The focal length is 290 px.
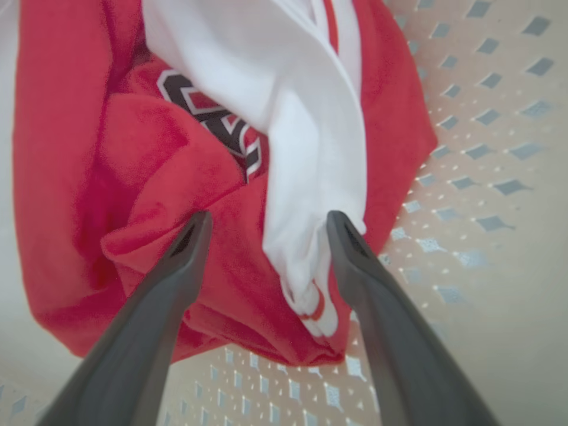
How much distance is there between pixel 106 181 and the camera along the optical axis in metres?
0.115

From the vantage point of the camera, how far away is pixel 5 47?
0.333 ft

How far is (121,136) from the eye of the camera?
0.365 feet

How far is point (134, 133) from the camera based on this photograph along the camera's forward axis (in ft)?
0.365

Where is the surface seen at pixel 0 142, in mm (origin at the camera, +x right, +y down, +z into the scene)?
(-121, -30, 108)

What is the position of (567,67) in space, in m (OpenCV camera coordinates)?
(0.079, -0.041, 0.080)

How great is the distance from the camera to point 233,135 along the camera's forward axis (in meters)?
0.120

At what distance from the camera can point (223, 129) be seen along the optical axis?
120 millimetres

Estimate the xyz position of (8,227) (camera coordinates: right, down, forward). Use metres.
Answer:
(-0.122, 0.007, 0.115)

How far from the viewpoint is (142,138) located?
112 millimetres

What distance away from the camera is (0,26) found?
9.7 centimetres

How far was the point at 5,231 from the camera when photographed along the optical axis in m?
0.114
